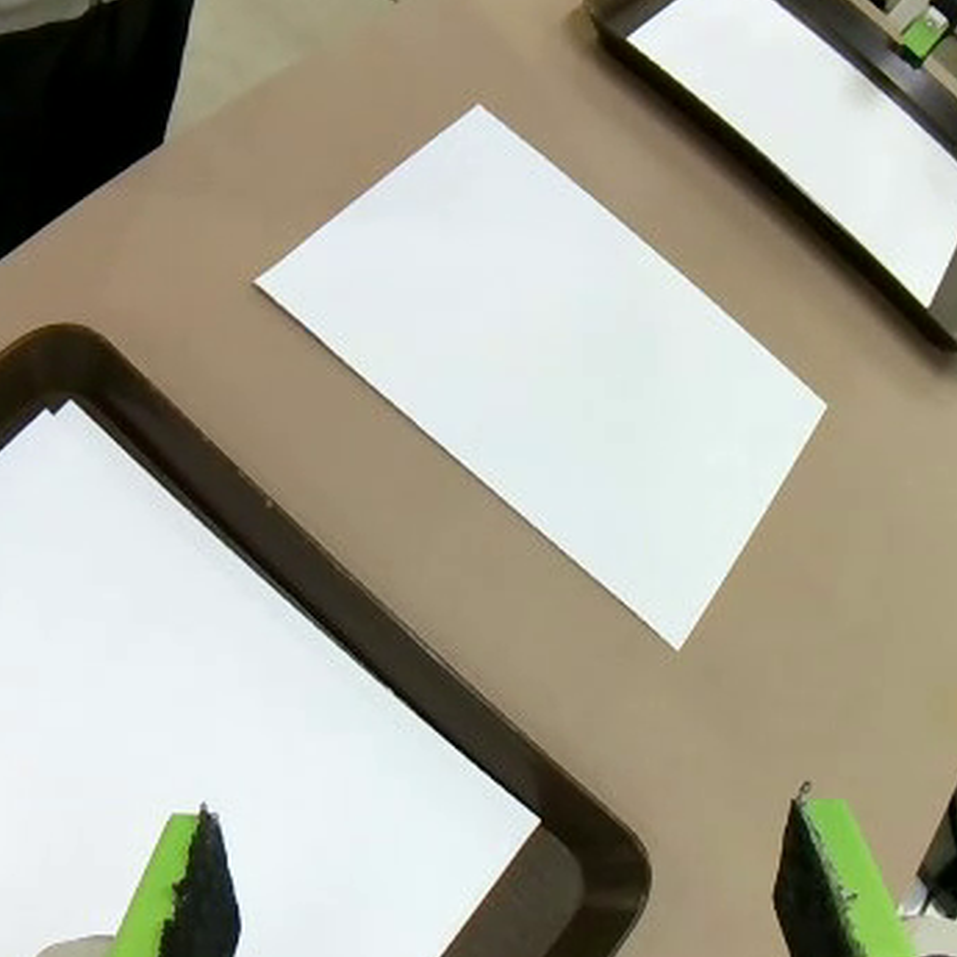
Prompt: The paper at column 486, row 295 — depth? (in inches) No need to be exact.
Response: 22 inches

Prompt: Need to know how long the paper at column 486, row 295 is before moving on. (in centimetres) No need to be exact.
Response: 29 centimetres

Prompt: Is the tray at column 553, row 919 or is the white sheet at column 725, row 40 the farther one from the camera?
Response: The white sheet

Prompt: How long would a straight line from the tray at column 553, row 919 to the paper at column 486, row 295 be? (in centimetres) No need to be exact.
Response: 33 centimetres

